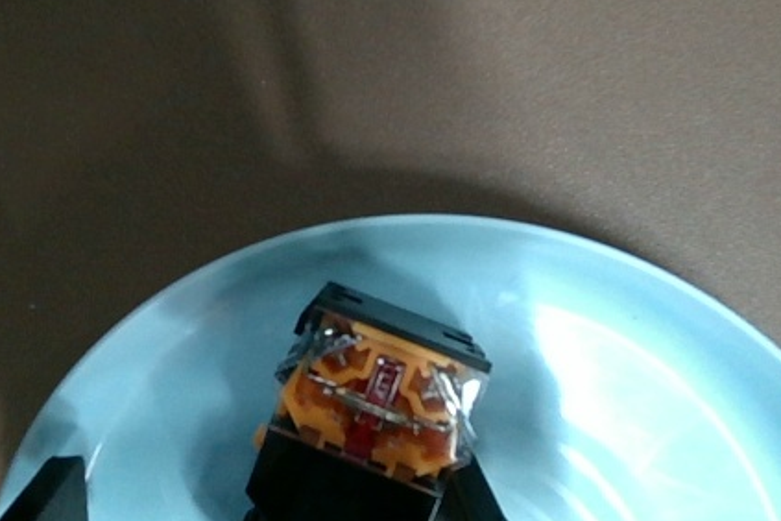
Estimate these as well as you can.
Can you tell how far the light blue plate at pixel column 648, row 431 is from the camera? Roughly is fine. 14 cm
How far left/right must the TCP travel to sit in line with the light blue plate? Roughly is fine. right: 8 cm
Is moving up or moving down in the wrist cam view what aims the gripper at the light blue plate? up
